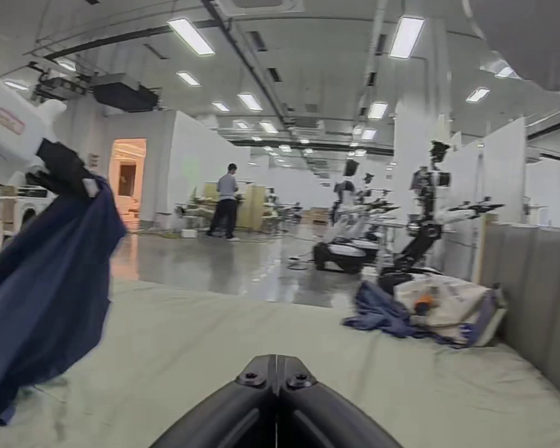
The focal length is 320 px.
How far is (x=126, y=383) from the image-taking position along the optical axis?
1.603 feet

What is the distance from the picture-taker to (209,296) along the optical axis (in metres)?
1.109

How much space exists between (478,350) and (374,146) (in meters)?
7.426

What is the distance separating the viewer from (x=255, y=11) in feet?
11.301

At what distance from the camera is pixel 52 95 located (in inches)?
236.05

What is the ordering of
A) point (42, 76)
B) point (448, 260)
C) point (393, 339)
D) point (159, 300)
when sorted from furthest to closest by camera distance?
point (42, 76), point (448, 260), point (159, 300), point (393, 339)

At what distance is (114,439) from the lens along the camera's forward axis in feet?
1.115

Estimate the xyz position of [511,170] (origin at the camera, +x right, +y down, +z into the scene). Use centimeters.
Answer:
(206.8, -48.7, 233.0)

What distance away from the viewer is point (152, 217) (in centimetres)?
711.5

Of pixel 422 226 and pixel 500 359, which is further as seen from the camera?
pixel 422 226

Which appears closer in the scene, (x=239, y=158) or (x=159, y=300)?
(x=159, y=300)

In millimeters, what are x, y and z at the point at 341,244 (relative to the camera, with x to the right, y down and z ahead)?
(859, 284, 4385)

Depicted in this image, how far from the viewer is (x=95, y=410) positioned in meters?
0.391

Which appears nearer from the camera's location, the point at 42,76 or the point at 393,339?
the point at 393,339

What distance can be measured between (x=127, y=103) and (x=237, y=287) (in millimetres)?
6055

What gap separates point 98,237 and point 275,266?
160.84 inches

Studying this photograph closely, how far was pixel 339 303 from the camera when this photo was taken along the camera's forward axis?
2.845m

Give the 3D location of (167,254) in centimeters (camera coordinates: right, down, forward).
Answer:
(-174.9, 47.8, 471.6)

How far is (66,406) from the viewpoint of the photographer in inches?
14.92

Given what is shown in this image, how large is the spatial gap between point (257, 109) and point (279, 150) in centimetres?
126.8

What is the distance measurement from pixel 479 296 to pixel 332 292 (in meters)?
2.550

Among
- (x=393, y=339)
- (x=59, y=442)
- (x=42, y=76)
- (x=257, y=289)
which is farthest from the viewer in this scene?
(x=42, y=76)

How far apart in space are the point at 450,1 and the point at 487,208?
16.474ft
